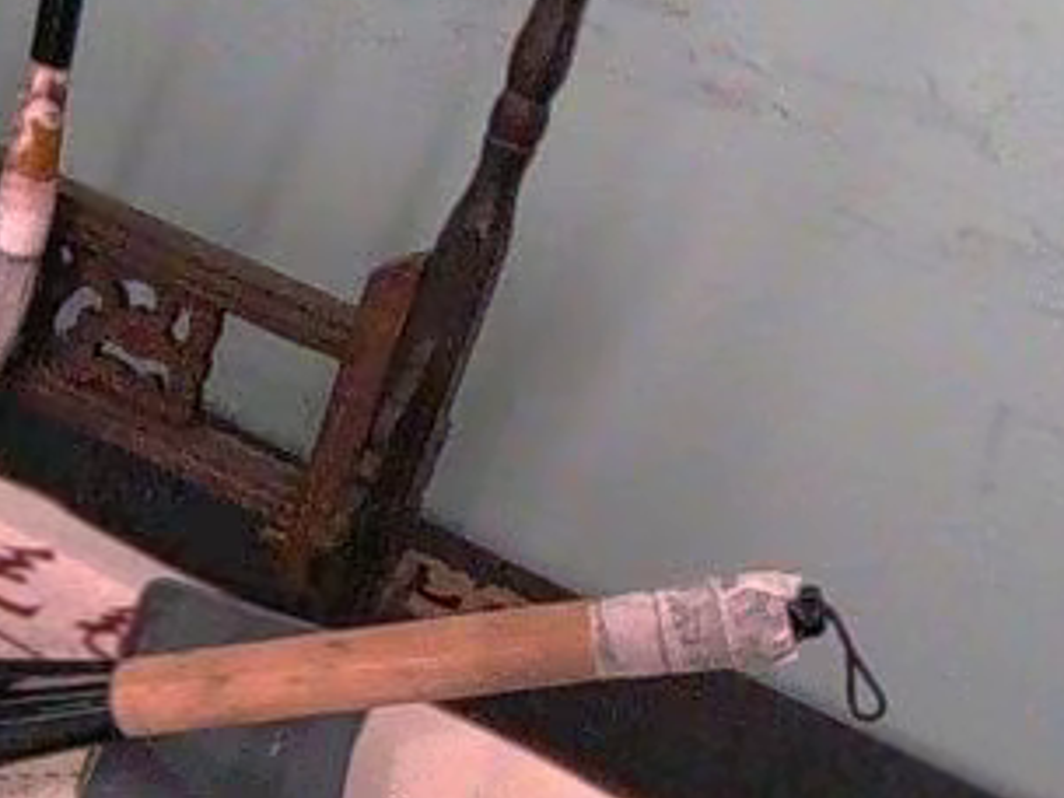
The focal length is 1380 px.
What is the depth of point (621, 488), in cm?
44.5
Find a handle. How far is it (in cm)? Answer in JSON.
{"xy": [729, 621], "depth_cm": 21.4}
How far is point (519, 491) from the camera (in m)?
0.455
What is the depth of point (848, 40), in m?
0.378
